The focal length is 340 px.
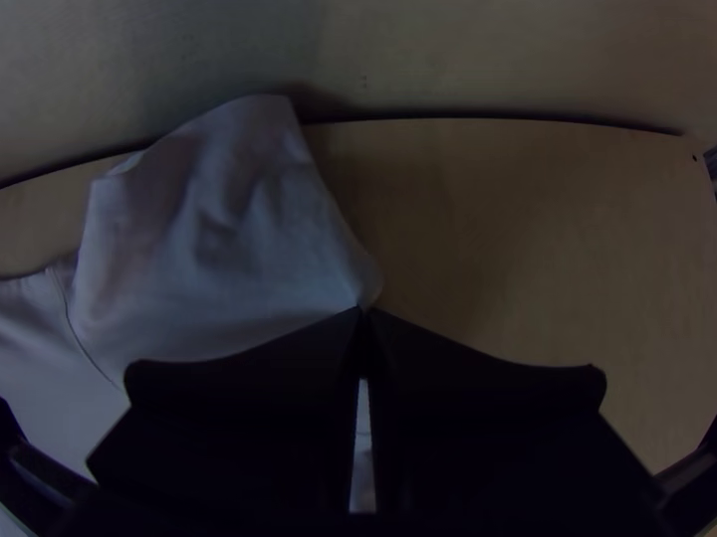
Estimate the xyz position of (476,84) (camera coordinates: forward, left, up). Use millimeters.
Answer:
(163, -66, 102)

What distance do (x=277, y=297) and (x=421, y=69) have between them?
0.134 metres

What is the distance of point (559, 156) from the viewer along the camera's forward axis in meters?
0.172

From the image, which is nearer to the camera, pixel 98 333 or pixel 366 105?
pixel 98 333

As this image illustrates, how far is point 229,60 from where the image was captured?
136 mm

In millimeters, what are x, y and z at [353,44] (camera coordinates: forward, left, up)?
(135, 3, 104)

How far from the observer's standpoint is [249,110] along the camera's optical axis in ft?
0.491

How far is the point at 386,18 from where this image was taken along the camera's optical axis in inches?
4.67

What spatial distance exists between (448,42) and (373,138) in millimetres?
66

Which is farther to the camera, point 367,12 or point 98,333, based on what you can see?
point 98,333

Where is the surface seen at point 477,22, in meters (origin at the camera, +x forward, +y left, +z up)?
(0.118, -0.054, 0.110)

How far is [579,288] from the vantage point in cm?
16.2

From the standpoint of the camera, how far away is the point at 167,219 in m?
0.146

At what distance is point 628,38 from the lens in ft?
0.350

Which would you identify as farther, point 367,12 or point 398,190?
point 398,190

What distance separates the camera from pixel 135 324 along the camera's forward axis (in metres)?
0.143

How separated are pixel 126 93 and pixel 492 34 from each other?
0.200 metres

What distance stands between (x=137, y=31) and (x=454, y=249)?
189 millimetres

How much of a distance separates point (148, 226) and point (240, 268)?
5.3 centimetres

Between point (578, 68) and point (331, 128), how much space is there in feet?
0.490

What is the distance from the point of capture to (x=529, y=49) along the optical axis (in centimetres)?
13.1
